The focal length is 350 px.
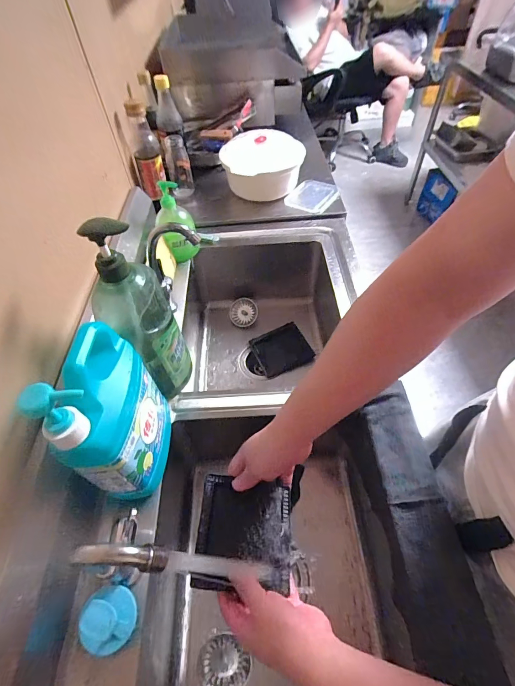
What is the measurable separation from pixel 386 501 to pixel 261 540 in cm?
17.0

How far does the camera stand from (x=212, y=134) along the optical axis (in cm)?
101.6

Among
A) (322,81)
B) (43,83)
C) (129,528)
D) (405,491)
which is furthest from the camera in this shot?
(322,81)

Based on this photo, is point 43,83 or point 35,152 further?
point 35,152

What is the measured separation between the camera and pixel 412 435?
20.20 inches

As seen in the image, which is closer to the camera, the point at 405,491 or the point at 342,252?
the point at 405,491

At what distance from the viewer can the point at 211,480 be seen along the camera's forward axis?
472 mm

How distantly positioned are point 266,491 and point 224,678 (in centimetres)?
26.6

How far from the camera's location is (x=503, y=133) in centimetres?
182.3

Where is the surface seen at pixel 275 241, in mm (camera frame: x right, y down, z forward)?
(42, -240, 829)

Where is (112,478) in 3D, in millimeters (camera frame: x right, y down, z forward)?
(-165, 153, 397)

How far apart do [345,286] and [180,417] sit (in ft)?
1.49

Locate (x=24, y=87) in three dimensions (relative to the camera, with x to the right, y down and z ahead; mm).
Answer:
(-377, -414, 568)

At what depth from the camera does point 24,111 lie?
1.954 ft

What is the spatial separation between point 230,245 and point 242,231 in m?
0.05

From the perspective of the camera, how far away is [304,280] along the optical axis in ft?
2.99

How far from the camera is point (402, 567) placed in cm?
41.3

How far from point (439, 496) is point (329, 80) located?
8.957 ft

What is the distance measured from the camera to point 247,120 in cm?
109.7

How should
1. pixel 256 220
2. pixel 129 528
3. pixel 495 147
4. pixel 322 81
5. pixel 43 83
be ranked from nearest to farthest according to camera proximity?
pixel 129 528
pixel 43 83
pixel 256 220
pixel 495 147
pixel 322 81

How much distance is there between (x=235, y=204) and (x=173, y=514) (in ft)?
2.42

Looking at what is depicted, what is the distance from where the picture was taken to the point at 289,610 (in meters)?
0.36

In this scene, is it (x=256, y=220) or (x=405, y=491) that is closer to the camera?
(x=405, y=491)
